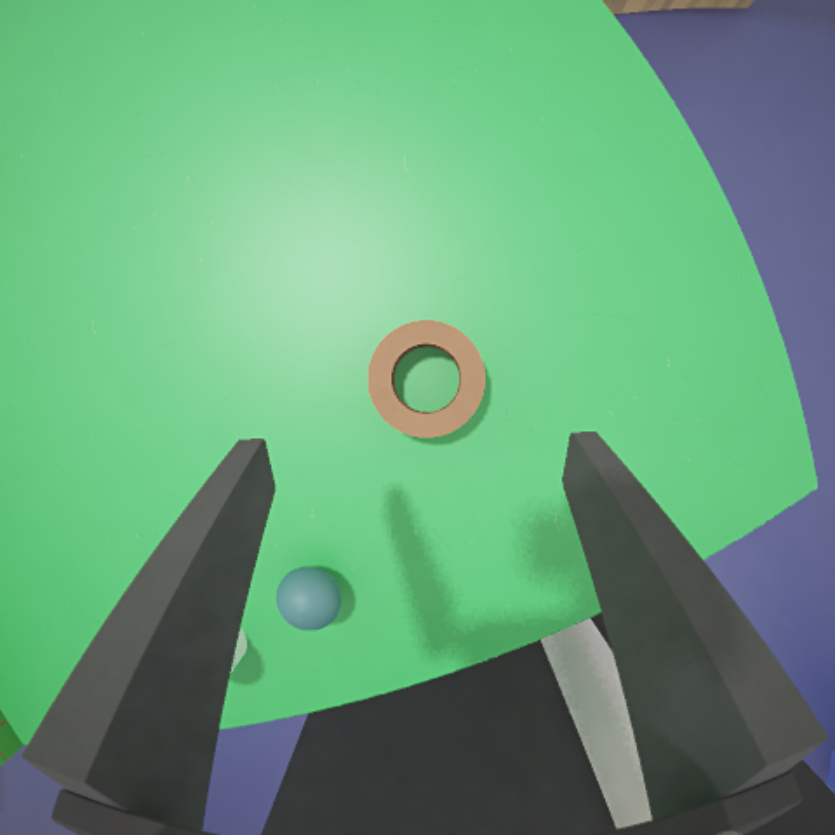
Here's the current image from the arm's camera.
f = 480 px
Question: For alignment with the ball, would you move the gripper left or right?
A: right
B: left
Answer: B: left

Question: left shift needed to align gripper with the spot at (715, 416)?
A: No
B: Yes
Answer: A: No

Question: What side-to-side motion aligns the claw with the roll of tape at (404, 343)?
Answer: Left by 0.5 cm.

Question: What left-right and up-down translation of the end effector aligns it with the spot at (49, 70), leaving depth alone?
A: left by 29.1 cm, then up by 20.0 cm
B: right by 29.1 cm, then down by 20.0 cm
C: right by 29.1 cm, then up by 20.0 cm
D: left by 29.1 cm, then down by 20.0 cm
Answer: A: left by 29.1 cm, then up by 20.0 cm

